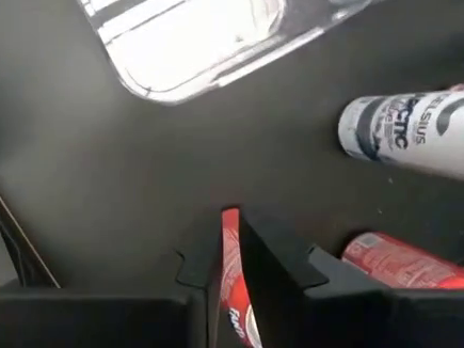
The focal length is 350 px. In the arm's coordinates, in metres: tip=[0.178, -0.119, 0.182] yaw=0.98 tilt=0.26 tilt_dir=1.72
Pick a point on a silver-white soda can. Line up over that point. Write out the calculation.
Silver-white soda can: at (454, 132)
Going straight down, the gripper lands at: (164, 142)
Gap right in the image ≈ 0.158 m
Gap up in the image ≈ 0.017 m
Image right, in the arm's axes = (cos(yaw), sin(yaw)) = (cos(0.98), sin(0.98)) = (0.557, 0.830)
Image up, in the arm's axes = (-sin(yaw), cos(yaw)) = (-0.830, 0.557)
Move = gap right * image right + gap up * image up = 0.158 * (0.557, 0.830) + 0.017 * (-0.830, 0.557) = (0.074, 0.141) m
Goal = tip + move = (0.178, -0.119) + (0.074, 0.141) = (0.252, 0.022) m
Distance to move = sqrt(0.074^2 + 0.141^2) = 0.159 m
Lined up to begin with (within 0.02 m)? 0.159 >= 0.02, so no
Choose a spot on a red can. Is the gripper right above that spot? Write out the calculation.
Red can: at (396, 263)
Going straight down, the gripper lands at: (164, 142)
Gap right in the image ≈ 0.176 m
Gap up in the image ≈ -0.093 m
Image right, in the arm's axes = (cos(yaw), sin(yaw)) = (cos(0.98), sin(0.98)) = (0.557, 0.830)
Image up, in the arm's axes = (-sin(yaw), cos(yaw)) = (-0.830, 0.557)
Move = gap right * image right + gap up * image up = 0.176 * (0.557, 0.830) + (-0.093) * (-0.830, 0.557) = (0.175, 0.094) m
Goal = tip + move = (0.178, -0.119) + (0.175, 0.094) = (0.353, -0.025) m
Distance to move = sqrt(0.175^2 + 0.094^2) = 0.199 m
Lined up (within 0.02 m)? 0.199 >= 0.02, so no
